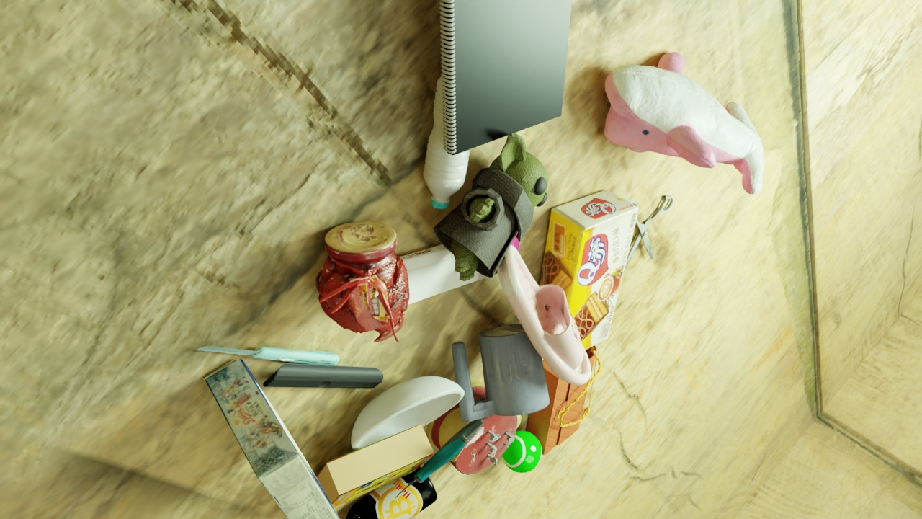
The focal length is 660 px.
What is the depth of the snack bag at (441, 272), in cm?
78.5
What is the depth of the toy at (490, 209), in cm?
71.7
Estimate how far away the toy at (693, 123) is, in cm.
84.4
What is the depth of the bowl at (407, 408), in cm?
80.8
